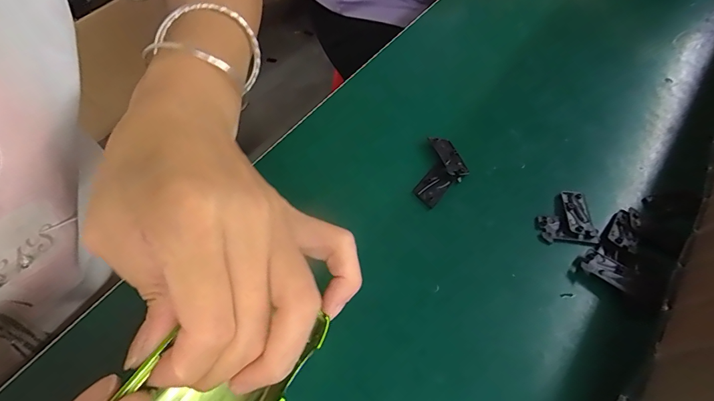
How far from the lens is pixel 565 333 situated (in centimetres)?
21.1

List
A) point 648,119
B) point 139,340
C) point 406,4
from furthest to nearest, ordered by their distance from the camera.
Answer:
1. point 406,4
2. point 648,119
3. point 139,340

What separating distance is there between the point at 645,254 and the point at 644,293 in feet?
0.097

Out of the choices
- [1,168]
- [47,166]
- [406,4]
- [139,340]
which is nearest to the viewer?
[139,340]

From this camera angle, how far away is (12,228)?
0.194m

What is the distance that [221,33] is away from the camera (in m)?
0.247

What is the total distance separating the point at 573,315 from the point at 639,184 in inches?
4.38

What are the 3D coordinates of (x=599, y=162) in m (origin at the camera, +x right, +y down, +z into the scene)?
(0.162, -0.026, 0.268)

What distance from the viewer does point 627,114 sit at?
11.77 inches

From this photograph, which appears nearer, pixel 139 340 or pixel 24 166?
pixel 139 340

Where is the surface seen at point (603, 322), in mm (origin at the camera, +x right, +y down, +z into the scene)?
(131, 65, 214)

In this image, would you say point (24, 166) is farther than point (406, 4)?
No

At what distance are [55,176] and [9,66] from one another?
0.178 ft

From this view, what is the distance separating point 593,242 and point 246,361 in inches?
8.02

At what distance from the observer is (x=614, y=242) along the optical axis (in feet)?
0.764

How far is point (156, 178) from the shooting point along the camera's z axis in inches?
5.65

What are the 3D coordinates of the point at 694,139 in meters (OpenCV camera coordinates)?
(0.246, -0.045, 0.293)

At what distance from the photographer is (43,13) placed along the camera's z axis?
19.0 centimetres

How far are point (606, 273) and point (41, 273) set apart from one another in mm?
309

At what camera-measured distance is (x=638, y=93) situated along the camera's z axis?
319mm

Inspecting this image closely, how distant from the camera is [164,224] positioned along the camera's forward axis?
13.4 cm

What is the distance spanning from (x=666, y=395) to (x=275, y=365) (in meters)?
0.172

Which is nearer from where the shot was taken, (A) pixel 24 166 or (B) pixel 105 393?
(B) pixel 105 393
